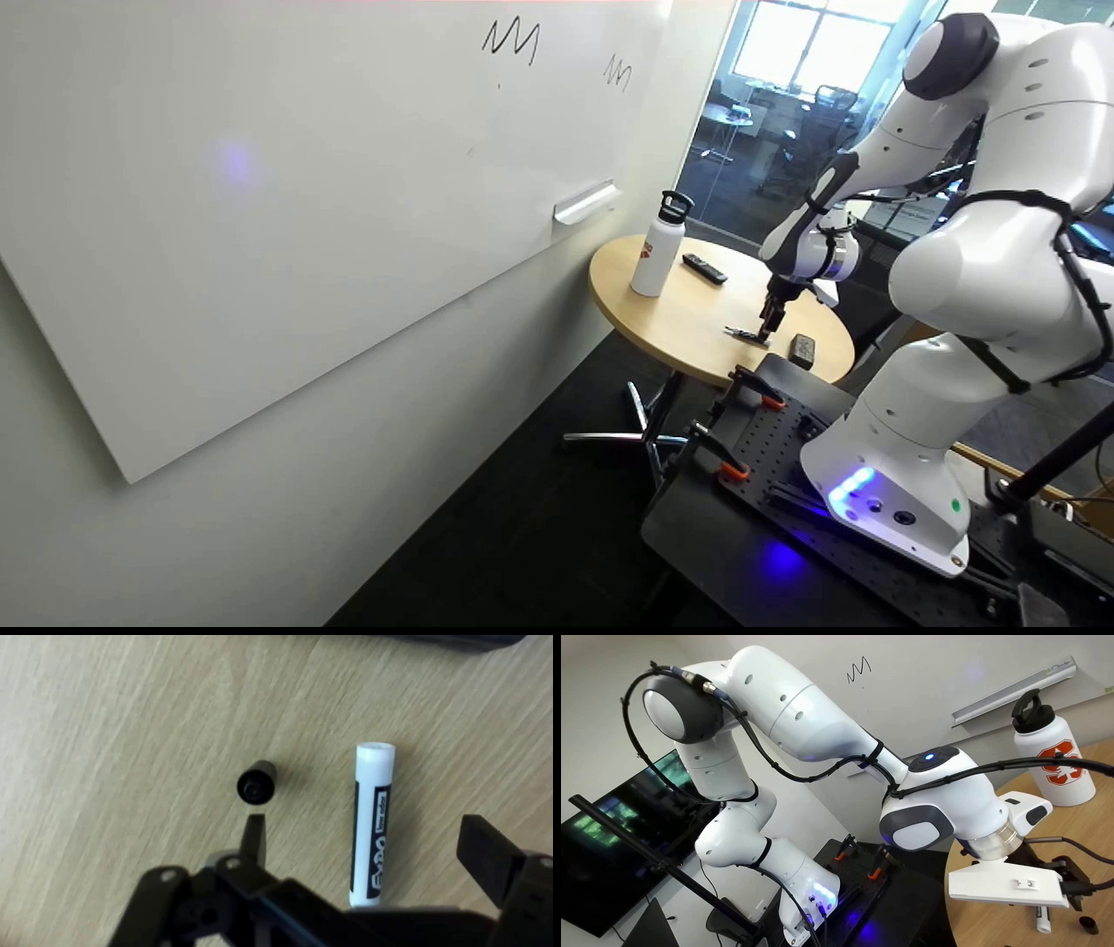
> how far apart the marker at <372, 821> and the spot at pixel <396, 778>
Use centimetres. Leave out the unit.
3
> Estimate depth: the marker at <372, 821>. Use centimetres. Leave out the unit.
18
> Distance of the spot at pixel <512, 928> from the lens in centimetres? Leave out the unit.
8
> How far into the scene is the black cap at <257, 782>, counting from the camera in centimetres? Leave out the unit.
18
